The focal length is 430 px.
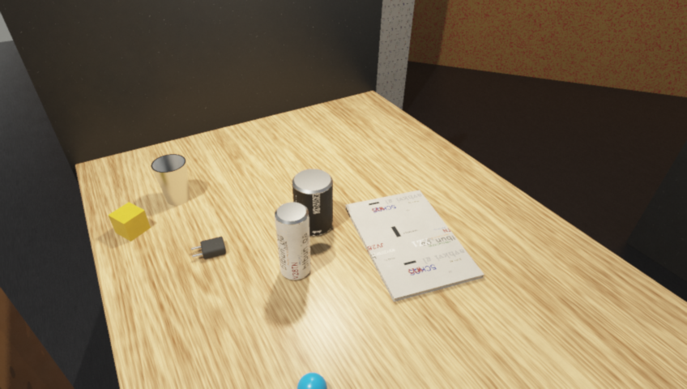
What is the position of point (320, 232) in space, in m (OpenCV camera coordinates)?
(-0.043, 0.071, 0.807)

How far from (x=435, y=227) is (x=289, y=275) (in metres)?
0.298

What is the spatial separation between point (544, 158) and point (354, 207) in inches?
80.96

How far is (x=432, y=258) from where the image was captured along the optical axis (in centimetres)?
76.3

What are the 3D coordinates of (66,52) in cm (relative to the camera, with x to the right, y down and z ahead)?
(-55.4, -28.4, 85.6)

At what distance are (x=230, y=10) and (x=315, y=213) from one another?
53.8 cm

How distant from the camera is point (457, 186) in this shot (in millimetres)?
948

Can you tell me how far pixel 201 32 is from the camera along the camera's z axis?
969mm

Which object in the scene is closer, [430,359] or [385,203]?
[430,359]

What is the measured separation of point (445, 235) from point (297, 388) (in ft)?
1.313

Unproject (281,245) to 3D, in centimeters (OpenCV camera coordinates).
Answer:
(-9.9, 8.2, 68.4)

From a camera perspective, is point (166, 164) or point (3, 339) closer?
point (166, 164)

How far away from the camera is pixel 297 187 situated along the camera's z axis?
0.755m

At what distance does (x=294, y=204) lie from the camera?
67.9 cm

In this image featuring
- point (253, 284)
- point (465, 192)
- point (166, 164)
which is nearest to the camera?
point (253, 284)

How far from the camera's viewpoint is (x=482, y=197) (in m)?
0.920

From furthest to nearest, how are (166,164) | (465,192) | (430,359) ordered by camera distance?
(465,192), (166,164), (430,359)

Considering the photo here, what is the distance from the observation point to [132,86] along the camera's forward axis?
95.6 centimetres

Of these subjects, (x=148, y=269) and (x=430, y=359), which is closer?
(x=430, y=359)

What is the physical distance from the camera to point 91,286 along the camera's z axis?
5.680 feet

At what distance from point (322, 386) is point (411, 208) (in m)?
0.421

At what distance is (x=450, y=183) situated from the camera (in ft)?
3.138

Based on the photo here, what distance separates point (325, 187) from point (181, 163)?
0.319 meters
